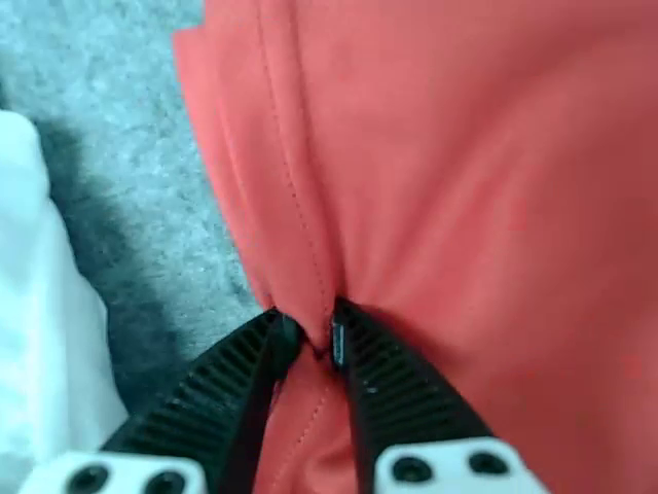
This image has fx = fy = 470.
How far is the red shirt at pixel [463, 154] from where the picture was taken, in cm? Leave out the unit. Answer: 12.1
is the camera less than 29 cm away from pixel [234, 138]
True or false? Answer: True.
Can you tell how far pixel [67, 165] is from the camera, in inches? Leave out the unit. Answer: 5.2
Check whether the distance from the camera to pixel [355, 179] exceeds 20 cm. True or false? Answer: False.
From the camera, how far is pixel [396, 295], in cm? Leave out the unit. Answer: 13.1
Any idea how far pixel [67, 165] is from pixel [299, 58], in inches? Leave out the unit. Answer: 2.8
